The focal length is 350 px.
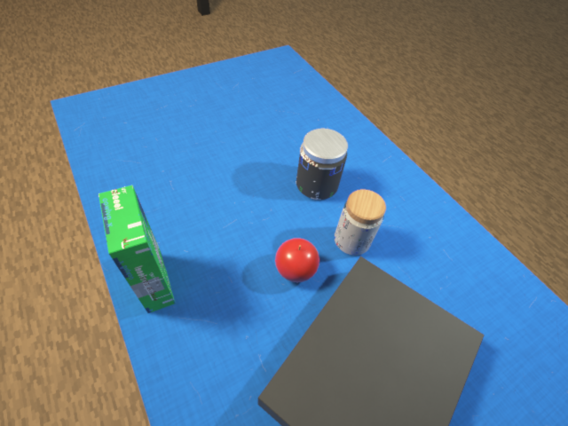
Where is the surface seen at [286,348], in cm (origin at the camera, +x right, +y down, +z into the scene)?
(0.3, 18.5, 47.9)

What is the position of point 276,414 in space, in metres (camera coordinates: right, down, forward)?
(-0.008, 0.226, 0.393)

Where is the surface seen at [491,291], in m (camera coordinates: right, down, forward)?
(0.325, 0.123, 0.551)

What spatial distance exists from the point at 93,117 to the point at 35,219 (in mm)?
1053

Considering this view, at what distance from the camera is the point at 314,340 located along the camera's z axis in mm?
441

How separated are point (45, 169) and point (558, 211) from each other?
2.514 meters

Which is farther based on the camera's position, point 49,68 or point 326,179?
point 49,68

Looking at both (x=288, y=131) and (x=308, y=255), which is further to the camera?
(x=288, y=131)

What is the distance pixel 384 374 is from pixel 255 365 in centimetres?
16.5

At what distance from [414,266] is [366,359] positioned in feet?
0.652

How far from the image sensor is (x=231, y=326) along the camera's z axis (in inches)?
19.37

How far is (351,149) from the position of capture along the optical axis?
728mm

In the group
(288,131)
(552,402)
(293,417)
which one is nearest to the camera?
(293,417)

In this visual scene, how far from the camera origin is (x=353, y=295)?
1.581 feet

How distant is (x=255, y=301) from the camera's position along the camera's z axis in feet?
1.694

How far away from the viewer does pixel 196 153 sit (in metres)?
0.691

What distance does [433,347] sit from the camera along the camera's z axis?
446 millimetres

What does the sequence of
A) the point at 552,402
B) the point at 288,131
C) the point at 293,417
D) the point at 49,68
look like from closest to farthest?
1. the point at 293,417
2. the point at 552,402
3. the point at 288,131
4. the point at 49,68

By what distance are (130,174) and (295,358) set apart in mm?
448

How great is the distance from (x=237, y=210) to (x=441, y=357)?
0.377 m

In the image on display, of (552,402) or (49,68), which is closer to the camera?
(552,402)

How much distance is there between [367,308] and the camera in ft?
1.547

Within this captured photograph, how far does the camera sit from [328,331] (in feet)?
1.474
